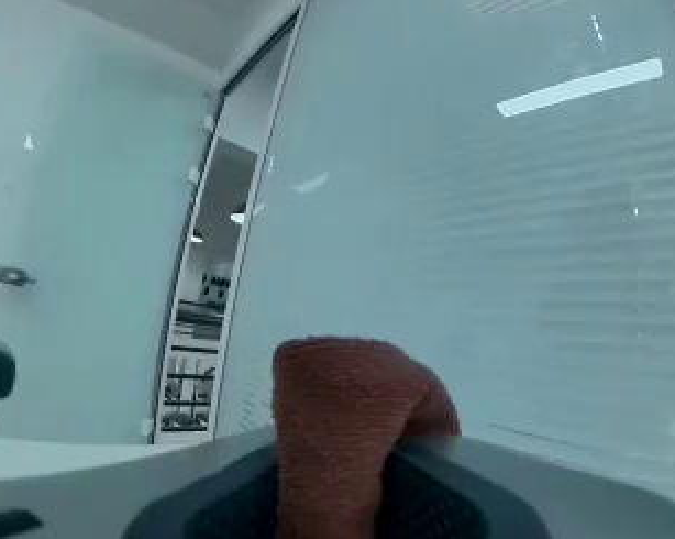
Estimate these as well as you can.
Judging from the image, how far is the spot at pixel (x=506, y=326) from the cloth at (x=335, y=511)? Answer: The distance is about 14.8 inches.
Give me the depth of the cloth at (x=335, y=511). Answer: It's roughly 2.8 inches from the lens.
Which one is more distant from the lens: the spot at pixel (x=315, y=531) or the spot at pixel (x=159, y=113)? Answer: My answer is the spot at pixel (x=159, y=113).
